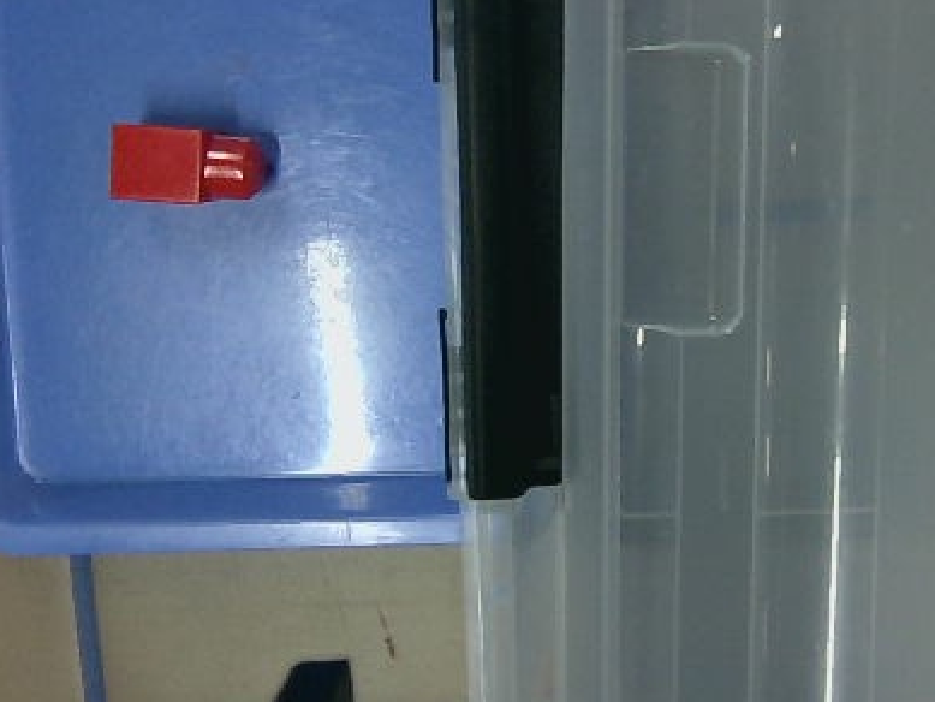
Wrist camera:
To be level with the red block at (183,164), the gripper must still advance 12 inches.
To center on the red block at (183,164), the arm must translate left.
